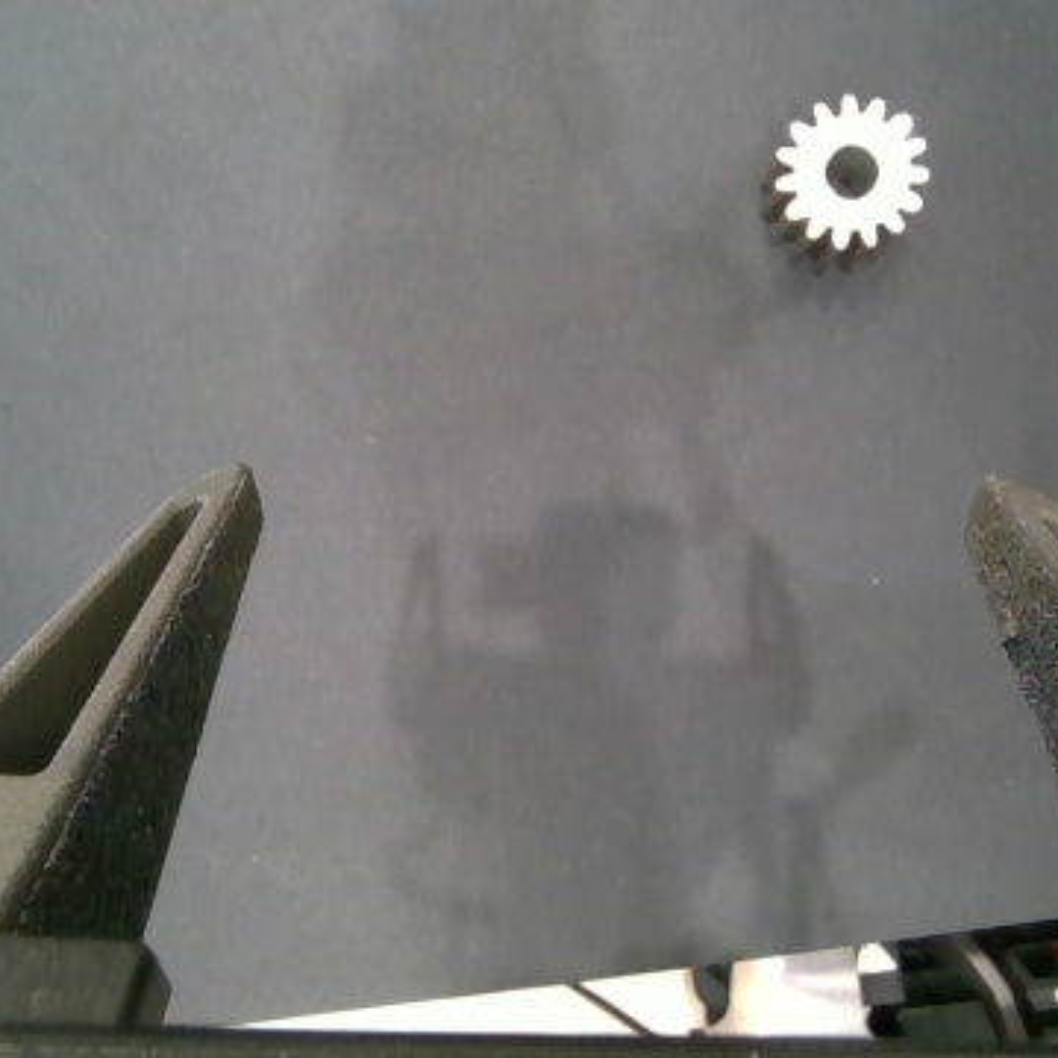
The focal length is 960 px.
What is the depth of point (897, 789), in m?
0.298
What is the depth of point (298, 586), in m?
0.304
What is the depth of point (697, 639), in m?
0.299
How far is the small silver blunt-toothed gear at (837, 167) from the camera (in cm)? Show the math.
Physical span ~ 4.3 cm
Edges: (793, 123), (901, 231)
Span in pixels = sqrt((901 - 793)**2 + (231 - 123)**2) = 153 px
Depth = focal length * physical span / span in pixels = 960 * 4.3 / 153 = 27.0 cm
